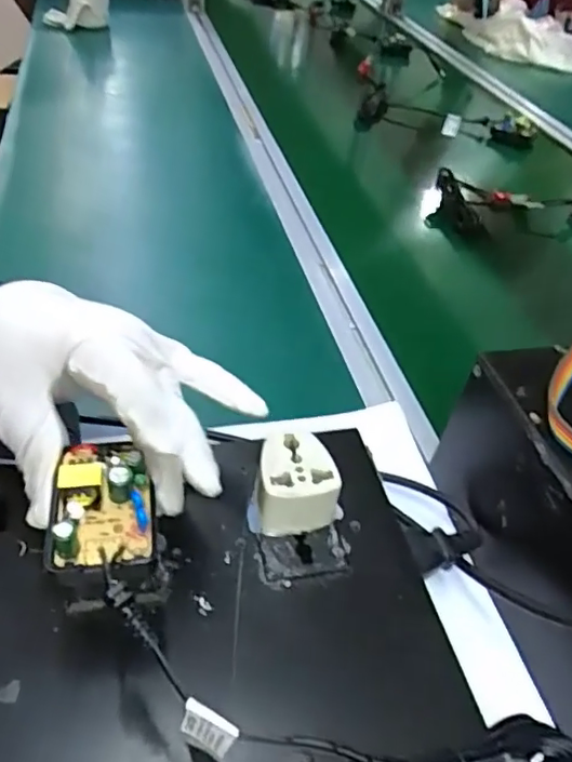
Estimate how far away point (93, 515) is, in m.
0.230
